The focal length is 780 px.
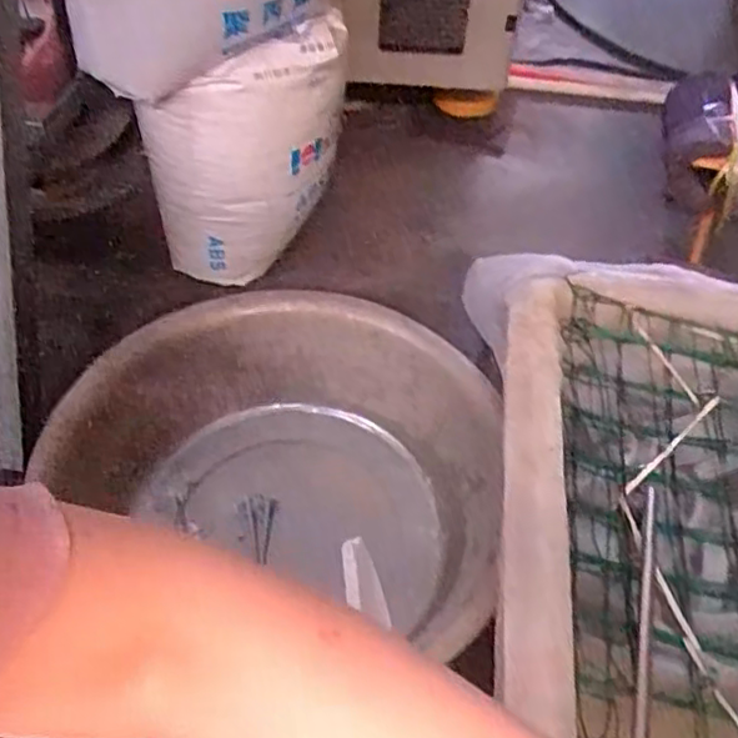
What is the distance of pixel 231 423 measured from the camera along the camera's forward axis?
3.737 feet

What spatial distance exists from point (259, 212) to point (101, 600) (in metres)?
1.034

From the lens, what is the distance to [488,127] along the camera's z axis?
1.685m

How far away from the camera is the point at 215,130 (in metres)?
1.156

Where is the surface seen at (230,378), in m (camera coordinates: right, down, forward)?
(-0.199, 0.014, 1.112)

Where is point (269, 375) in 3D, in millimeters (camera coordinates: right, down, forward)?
(-143, 9, 1112)

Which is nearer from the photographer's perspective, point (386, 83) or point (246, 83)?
point (246, 83)

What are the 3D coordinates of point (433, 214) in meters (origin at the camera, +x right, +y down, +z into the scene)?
(0.124, -0.295, 1.480)

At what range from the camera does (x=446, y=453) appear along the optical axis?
1047 millimetres

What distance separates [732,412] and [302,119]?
0.731m

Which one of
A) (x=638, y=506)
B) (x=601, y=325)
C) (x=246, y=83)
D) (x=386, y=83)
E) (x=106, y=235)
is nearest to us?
(x=638, y=506)

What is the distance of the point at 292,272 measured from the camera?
4.375 ft

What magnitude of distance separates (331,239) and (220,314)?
14.30 inches

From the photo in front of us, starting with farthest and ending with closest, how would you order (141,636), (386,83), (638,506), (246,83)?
(386,83), (246,83), (638,506), (141,636)

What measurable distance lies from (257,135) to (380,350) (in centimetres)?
38.6

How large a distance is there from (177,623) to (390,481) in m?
0.847

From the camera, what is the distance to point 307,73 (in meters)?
1.136

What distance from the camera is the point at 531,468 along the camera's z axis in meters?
0.752

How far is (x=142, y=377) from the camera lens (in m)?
1.096

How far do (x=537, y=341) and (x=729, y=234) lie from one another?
0.685 m

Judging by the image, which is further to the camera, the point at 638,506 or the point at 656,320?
the point at 656,320

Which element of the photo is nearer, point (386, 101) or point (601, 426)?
point (601, 426)

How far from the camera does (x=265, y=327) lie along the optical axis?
1074mm
